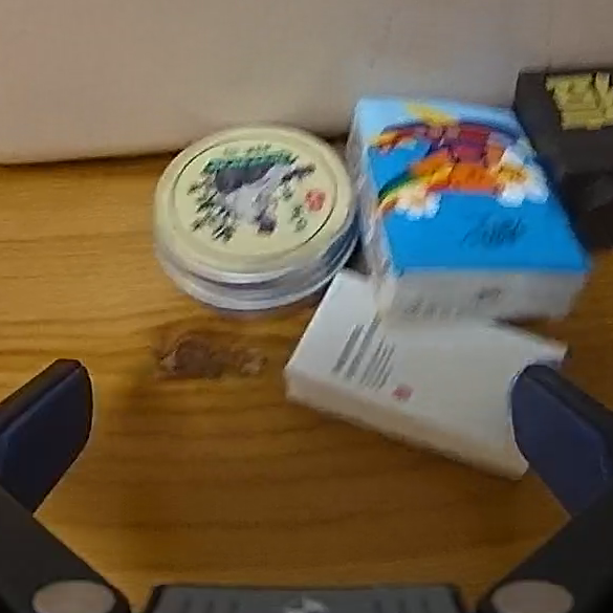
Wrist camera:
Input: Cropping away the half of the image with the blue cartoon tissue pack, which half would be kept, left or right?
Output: left
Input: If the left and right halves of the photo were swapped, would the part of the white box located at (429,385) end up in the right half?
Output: no
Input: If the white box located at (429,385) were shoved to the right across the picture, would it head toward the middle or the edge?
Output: the edge
